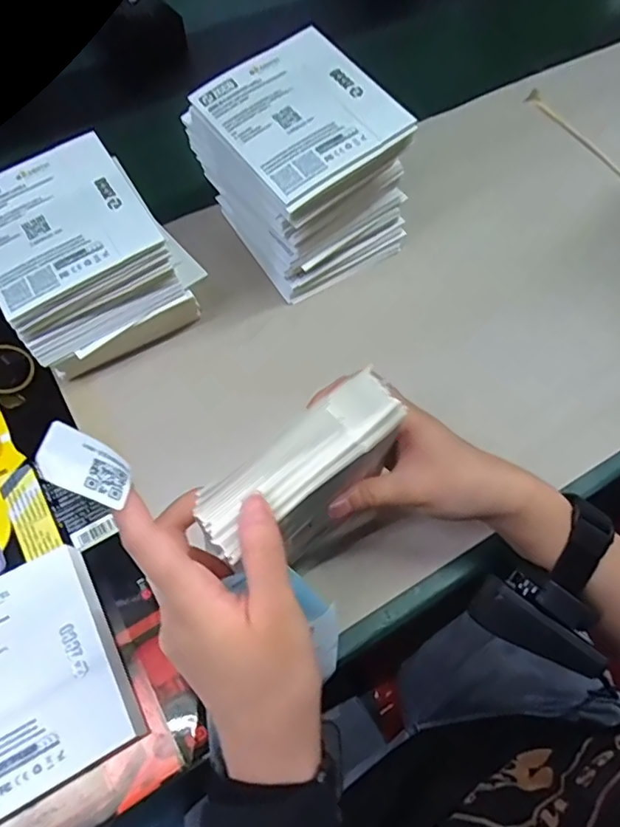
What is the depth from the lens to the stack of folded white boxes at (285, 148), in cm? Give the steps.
Opposite edges: (259, 52), (373, 262)
Actual size across the line of sight ≈ 18.9 cm
Size in the image = √((373 − 259)² + (262 − 52)²) = 239 px
Focal length ≈ 550 px
Distance = focal length × actual size / size in the image = 550 × 18.9 / 239 = 43.5 cm
